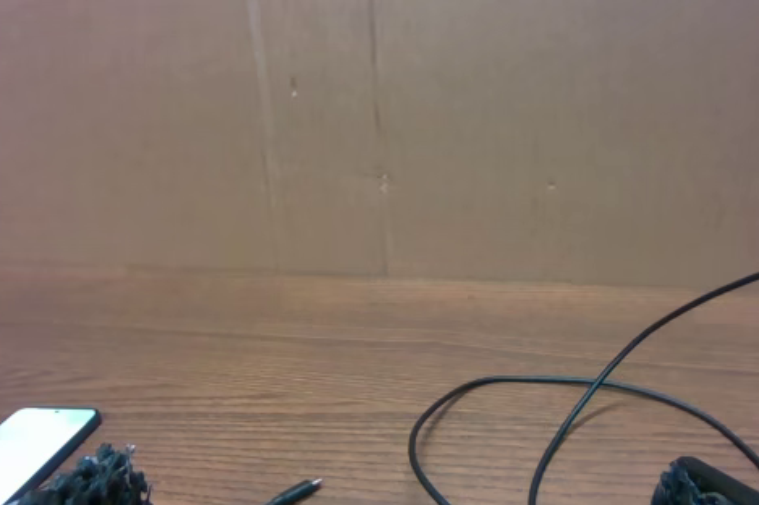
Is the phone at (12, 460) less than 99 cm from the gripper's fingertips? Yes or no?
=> Yes.
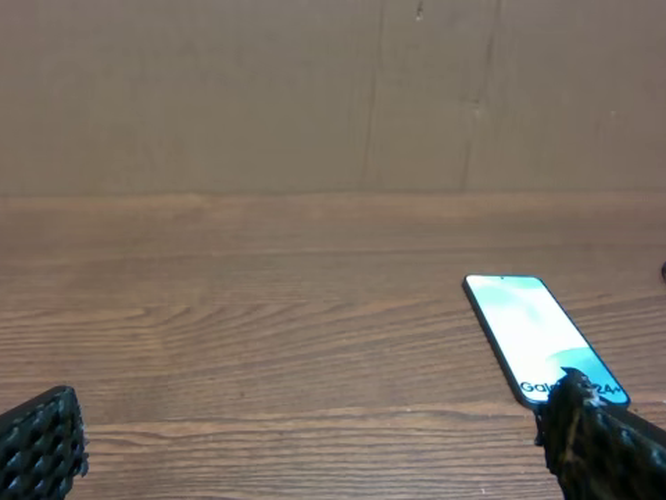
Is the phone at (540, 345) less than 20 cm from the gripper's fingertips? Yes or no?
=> No.
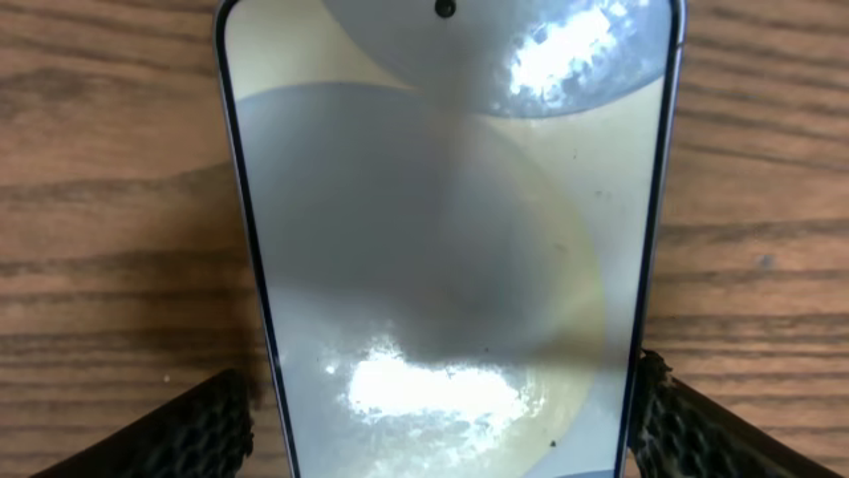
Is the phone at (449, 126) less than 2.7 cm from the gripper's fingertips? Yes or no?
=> No.
